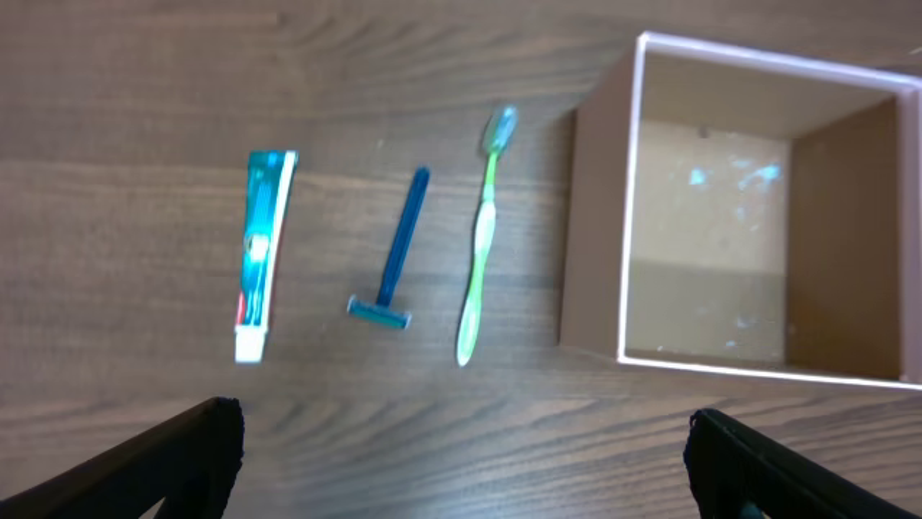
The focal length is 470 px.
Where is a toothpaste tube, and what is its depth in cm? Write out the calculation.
Pixel: (274, 165)
Edge pixels: (238, 362), (274, 152)
Size in the image = √((274 − 238)² + (362 − 152)²) = 213 px
Physical size ≈ 14.5 cm
Depth = focal length × physical size / size in the image = 470 × 14.5 / 213 = 32.0 cm
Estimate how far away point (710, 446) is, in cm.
8.7
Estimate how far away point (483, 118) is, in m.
0.355
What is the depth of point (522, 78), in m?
0.362
